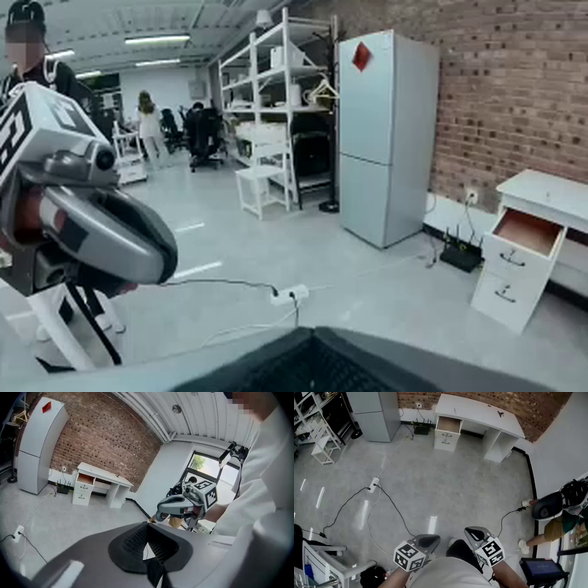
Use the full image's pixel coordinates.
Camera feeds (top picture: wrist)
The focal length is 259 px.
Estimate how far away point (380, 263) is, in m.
1.842
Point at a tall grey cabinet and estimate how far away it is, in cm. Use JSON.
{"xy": [384, 139], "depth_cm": 168.6}
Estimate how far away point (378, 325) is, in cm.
131.0
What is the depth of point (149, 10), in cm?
352.0
